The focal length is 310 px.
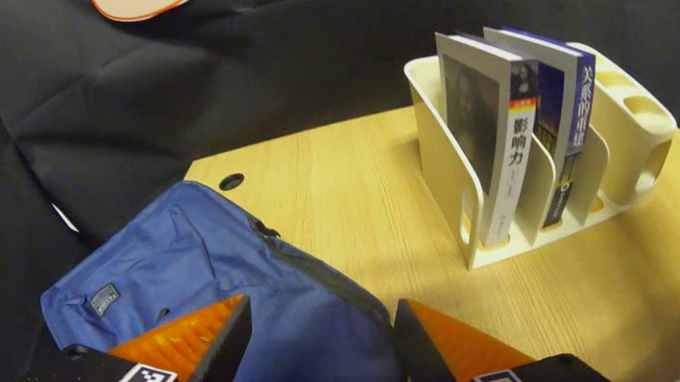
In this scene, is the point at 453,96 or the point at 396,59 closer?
the point at 453,96

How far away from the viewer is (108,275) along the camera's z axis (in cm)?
28.6

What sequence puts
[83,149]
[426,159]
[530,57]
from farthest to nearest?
[83,149]
[426,159]
[530,57]

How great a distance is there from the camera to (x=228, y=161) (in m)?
0.68

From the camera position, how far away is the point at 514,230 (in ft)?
1.09

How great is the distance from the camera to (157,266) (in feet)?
1.01

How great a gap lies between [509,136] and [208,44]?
53.1 centimetres

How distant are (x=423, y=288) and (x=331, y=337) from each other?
0.13 m

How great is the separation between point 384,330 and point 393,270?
0.12 metres

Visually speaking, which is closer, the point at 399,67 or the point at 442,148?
the point at 442,148

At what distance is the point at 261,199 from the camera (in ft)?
1.76

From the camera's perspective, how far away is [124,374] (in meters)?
0.06

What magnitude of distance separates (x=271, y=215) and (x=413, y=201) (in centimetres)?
22.8

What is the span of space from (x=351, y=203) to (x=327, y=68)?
0.32m

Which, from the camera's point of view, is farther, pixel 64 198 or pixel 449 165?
pixel 64 198

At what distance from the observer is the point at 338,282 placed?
292 millimetres

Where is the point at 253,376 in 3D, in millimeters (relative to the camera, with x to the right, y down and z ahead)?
(-70, 180, 210)

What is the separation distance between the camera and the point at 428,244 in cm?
36.9

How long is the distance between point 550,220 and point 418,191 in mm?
203

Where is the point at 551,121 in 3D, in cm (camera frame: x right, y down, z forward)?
(21.8, -7.9, 25.4)

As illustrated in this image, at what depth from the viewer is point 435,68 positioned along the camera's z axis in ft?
1.28

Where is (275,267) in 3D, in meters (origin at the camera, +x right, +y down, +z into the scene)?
(-0.067, 0.091, 0.309)

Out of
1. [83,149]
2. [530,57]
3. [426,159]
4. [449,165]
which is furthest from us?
[83,149]
